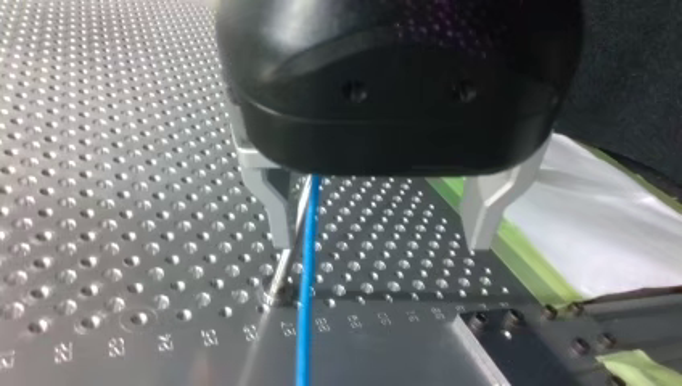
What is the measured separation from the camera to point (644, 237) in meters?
0.53

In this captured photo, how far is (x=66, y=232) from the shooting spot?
257 millimetres

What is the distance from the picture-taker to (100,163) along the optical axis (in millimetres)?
317

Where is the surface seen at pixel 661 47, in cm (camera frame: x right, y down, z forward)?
(46.2, -23.6, 71.6)

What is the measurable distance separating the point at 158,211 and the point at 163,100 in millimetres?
163

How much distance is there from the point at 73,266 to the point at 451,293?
8.68 inches

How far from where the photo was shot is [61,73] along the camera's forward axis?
40.3 centimetres

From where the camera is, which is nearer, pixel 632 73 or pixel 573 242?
pixel 573 242

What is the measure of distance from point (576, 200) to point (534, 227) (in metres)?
0.14

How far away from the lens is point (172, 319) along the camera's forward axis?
23.3 cm

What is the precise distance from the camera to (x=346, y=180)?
0.41 metres

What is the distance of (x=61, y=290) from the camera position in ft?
0.74

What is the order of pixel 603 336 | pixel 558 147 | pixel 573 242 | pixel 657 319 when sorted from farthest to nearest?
pixel 558 147
pixel 573 242
pixel 657 319
pixel 603 336

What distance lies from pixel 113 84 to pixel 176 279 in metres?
0.24

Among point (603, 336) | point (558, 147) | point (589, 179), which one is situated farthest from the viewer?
point (558, 147)

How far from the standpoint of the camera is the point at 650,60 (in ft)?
2.40

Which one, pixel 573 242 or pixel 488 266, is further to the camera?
pixel 573 242

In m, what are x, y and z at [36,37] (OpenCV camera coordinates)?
(-0.282, -0.155, 0.444)

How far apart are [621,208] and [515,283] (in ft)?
1.02

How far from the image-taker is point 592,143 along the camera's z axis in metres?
0.81

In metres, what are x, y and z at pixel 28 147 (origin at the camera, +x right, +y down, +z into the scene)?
(-0.201, -0.039, 0.309)

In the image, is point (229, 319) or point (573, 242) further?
point (573, 242)

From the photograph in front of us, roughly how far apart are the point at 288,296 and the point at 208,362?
6.1cm
